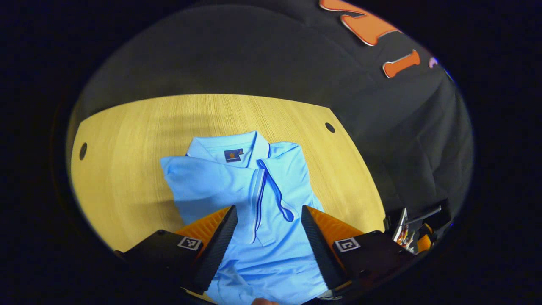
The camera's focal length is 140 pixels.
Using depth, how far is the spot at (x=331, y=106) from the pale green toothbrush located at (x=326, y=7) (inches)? Not visible
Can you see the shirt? Yep
